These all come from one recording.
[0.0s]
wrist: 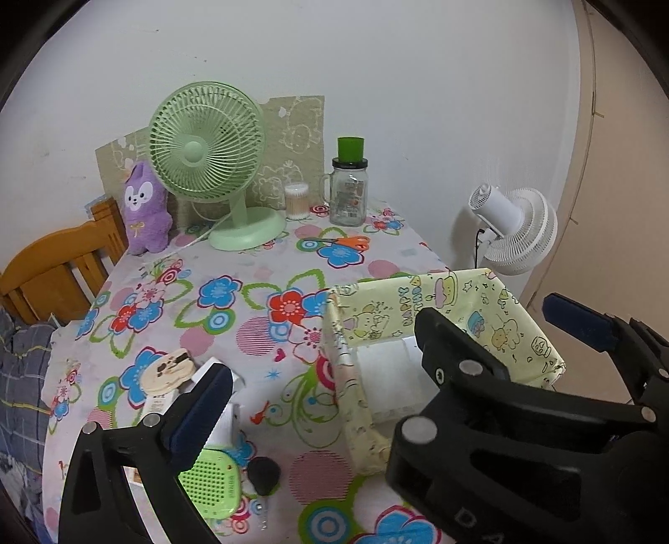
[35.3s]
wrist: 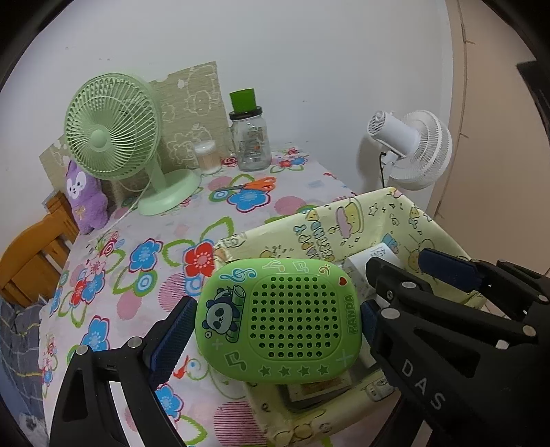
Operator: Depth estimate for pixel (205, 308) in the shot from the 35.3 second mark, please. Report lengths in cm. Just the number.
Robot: 10.6
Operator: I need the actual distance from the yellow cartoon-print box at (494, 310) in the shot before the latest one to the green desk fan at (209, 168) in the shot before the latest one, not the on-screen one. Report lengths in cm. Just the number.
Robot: 43.2
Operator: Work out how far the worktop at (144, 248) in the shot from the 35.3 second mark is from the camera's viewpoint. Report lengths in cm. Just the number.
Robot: 32.9
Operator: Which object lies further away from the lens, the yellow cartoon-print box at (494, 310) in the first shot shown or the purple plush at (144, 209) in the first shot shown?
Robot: purple plush
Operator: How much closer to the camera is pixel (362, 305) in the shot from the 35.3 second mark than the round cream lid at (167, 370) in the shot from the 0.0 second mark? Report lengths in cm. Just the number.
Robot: 13.4
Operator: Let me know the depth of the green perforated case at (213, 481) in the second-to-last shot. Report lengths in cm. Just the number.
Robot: 16.9
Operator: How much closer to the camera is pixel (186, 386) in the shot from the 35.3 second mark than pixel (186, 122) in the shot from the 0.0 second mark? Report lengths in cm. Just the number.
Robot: 9.4
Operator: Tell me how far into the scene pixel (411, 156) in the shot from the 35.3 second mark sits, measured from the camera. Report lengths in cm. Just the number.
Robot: 51.6
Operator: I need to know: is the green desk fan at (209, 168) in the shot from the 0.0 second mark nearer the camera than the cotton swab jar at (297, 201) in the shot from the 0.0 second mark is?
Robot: yes
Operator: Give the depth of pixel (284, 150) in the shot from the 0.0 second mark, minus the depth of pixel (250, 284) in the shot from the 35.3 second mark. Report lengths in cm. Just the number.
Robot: 40.8
